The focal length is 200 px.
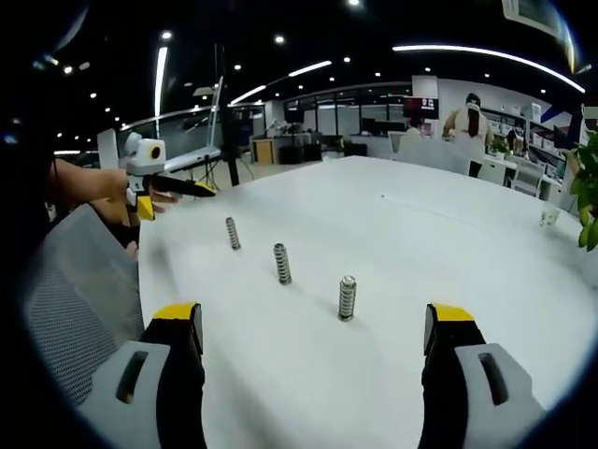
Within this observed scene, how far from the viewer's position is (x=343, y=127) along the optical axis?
5.371 m

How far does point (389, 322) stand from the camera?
0.586 ft

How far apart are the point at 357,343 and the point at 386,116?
18.882 feet

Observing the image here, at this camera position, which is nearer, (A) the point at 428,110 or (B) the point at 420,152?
(B) the point at 420,152

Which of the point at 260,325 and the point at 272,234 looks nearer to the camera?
the point at 260,325

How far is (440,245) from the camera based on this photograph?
11.39 inches

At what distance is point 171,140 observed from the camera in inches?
160.02

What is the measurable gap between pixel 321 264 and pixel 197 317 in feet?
0.690

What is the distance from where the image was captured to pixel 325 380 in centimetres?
13.0

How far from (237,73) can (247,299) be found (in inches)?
227.76

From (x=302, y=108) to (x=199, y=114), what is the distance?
3.183 metres

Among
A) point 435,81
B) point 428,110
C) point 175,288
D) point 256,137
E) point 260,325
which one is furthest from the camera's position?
point 256,137

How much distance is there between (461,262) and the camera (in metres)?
0.241

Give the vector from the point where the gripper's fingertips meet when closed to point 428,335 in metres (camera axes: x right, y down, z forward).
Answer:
(0.060, -0.001, -0.049)

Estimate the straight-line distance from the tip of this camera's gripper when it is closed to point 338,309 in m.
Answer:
0.094

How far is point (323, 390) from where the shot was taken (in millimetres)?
120

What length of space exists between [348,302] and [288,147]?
5.380 meters

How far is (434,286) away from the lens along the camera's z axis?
0.692ft

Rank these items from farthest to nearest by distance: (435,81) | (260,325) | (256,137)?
(256,137) > (435,81) > (260,325)

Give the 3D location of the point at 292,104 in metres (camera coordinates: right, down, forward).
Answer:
(-0.453, -3.720, 5.535)

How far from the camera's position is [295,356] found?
0.154 meters

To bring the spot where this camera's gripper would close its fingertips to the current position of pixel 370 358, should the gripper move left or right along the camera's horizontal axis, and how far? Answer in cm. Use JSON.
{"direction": "right", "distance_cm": 5.4}

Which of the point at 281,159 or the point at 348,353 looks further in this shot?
the point at 281,159

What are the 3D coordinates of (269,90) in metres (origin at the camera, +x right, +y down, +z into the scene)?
(-1.179, -4.096, 5.161)

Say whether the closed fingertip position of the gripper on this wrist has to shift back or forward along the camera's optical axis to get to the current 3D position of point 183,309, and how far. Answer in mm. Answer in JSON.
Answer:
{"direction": "back", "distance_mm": 40}

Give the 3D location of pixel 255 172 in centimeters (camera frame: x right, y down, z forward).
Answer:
(-120.3, -112.7, 441.9)

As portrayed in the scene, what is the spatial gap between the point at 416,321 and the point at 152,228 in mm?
626
